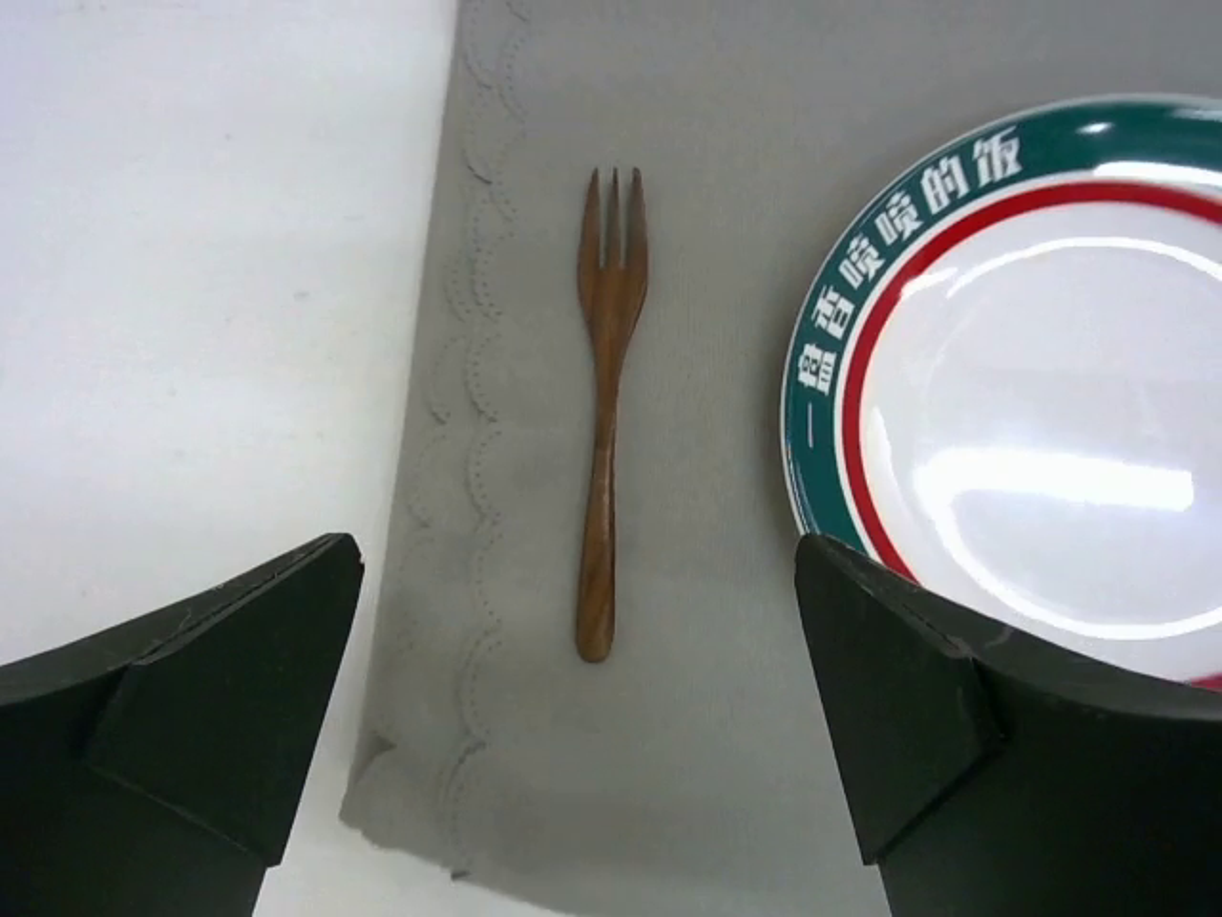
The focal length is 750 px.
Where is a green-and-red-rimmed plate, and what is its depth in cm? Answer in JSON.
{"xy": [1032, 381], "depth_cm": 23.1}
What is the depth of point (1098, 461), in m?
0.23
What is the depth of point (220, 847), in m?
0.10
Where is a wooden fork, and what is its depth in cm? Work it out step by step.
Location: (608, 411)
Edges: (610, 650), (613, 171)
Span in the image = √((613 - 610)² + (650 - 171)²) = 479 px
Actual span ≈ 16.2 cm
Distance from the camera = focal length × actual span / span in the image = 750 × 16.2 / 479 = 25.4 cm
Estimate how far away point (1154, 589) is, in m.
0.22
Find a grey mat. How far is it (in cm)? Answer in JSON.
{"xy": [707, 230], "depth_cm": 25.4}
